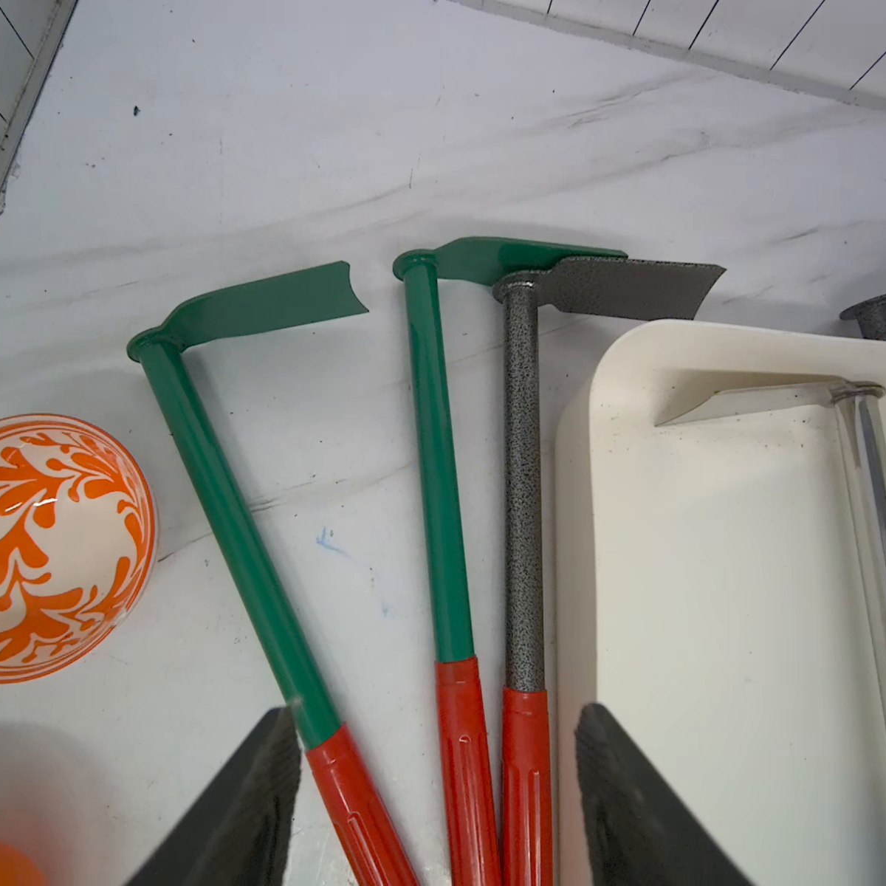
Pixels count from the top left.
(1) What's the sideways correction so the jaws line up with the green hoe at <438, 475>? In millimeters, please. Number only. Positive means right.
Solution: 14
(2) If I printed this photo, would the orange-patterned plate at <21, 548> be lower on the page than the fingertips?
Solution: no
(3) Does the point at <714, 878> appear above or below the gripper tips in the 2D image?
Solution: below
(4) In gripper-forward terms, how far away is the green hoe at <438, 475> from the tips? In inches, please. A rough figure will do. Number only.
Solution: 7
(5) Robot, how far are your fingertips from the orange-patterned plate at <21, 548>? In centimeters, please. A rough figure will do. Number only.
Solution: 26
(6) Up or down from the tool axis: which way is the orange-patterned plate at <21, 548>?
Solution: down
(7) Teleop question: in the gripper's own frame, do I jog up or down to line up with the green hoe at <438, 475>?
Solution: down
